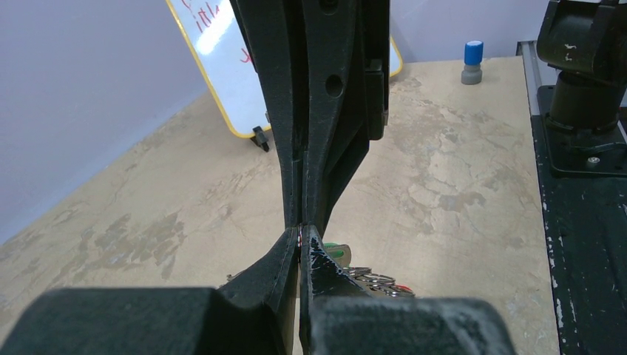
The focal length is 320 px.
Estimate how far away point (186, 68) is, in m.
0.79
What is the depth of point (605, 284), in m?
0.24
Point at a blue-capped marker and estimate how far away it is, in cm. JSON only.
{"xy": [473, 52], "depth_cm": 50.7}
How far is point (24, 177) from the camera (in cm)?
52.9
